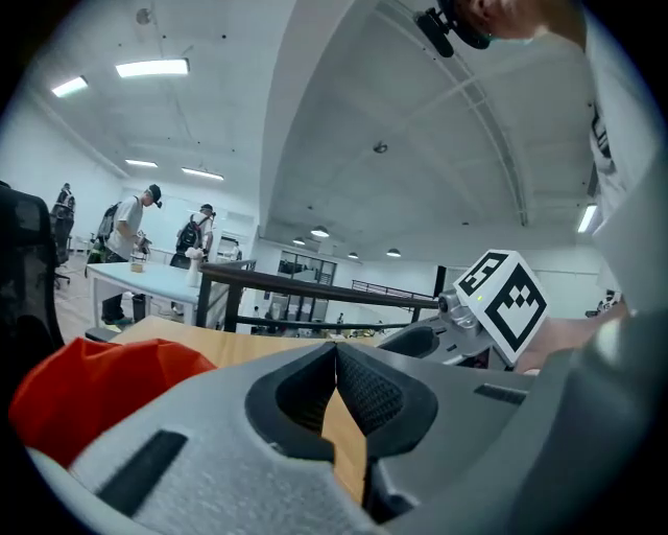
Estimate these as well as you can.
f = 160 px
1. Could you check if the surface at (x=433, y=222) is closer to the camera than 1000 cm?
Yes
2. camera to the surface at (x=267, y=186) distance pls
Tell me briefly.
The depth at the surface at (x=267, y=186) is 214 cm.
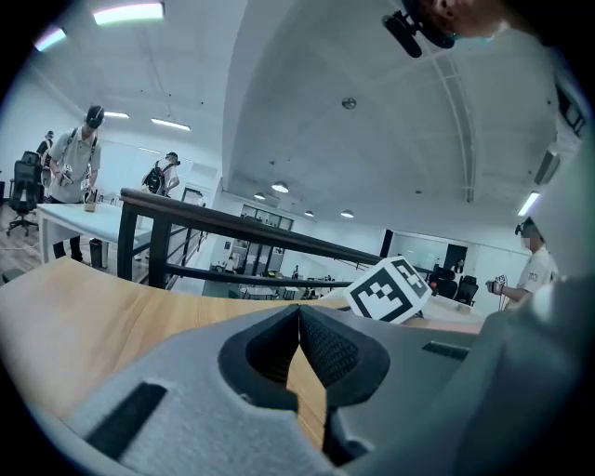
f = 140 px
3. Could you check if the surface at (x=405, y=161) is closer to the camera than 100 cm?
No
4. camera to the surface at (x=189, y=214) distance pls
Tell me briefly.
The depth at the surface at (x=189, y=214) is 40 cm.
